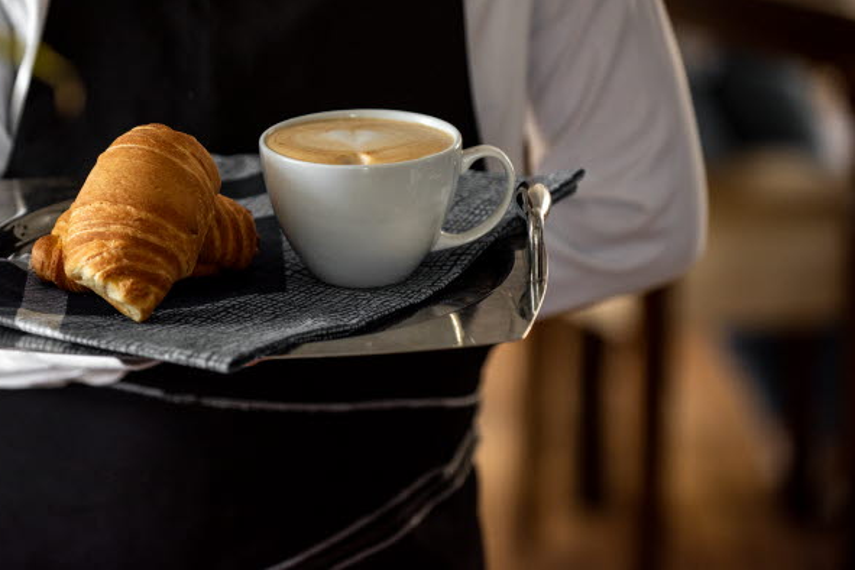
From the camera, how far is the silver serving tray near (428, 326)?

Around 33.8 inches

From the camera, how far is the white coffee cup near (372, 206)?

Around 34.9 inches

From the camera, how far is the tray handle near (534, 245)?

Around 35.2 inches

